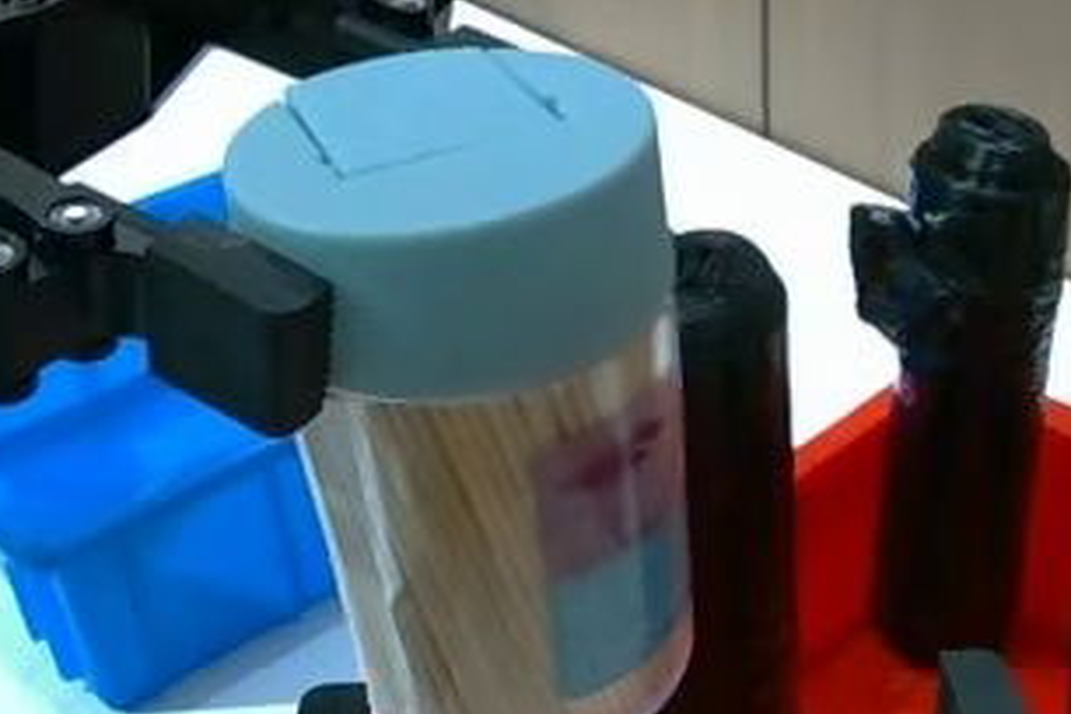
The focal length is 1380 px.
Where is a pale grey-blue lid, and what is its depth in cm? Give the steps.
Location: (470, 190)
Opposite edges: (272, 246), (664, 194)
Apparent span = sqrt((664 - 272)**2 + (246 - 194)**2) = 395 px
Actual span ~ 4.2 cm
Depth = focal length * actual span / apparent span = 1380 * 4.2 / 395 = 14.7 cm
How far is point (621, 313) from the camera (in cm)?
14.8
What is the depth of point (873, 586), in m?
0.407
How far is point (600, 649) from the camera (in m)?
0.169
